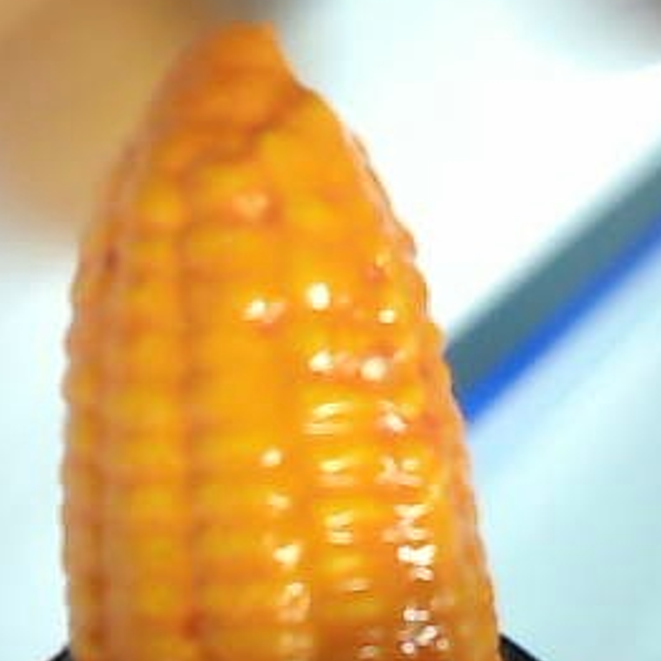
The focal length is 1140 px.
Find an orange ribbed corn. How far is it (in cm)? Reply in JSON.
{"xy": [286, 621], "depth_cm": 9.8}
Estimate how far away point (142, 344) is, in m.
0.10
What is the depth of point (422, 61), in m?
0.29
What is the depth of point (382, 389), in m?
0.10
